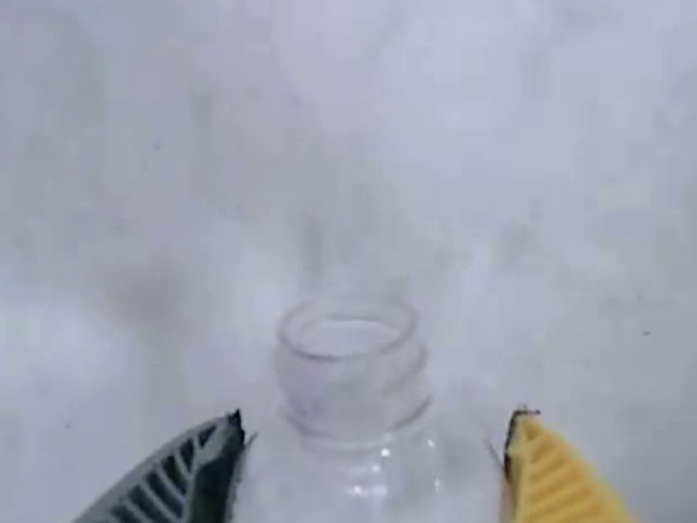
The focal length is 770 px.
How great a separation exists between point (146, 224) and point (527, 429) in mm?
72

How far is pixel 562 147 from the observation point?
0.434 feet

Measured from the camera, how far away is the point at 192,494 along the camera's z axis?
0.10 metres

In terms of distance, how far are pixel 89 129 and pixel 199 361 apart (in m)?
0.04

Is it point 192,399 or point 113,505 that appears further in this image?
point 192,399

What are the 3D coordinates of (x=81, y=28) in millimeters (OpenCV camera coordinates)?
(-42, -37, 125)

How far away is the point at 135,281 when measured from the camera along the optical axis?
0.14 metres

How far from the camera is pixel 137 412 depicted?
0.14 m

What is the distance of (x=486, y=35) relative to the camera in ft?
0.42

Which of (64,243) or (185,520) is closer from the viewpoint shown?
(185,520)

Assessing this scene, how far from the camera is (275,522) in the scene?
0.394ft

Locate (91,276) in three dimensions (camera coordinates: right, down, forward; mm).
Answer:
(-46, 3, 136)

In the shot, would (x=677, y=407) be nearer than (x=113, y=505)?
No

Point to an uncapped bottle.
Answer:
(349,356)

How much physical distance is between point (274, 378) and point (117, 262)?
0.04 meters

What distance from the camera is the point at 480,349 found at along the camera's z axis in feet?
0.47

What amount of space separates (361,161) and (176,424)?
61 mm

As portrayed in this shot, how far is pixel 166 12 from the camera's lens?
0.12 m
